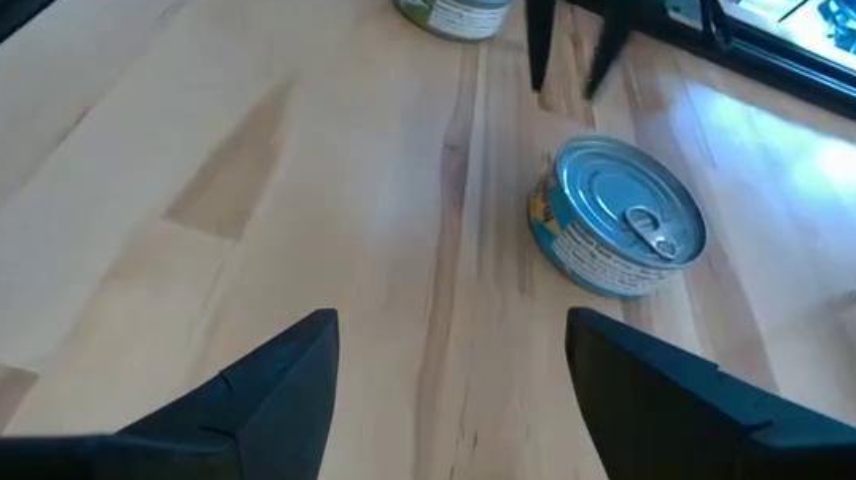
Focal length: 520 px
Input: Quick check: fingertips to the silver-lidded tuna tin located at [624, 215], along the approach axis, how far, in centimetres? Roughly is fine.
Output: 14 cm along the approach axis.
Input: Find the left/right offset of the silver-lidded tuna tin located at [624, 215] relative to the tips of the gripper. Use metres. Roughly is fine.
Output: Just about 0.09 m to the right.
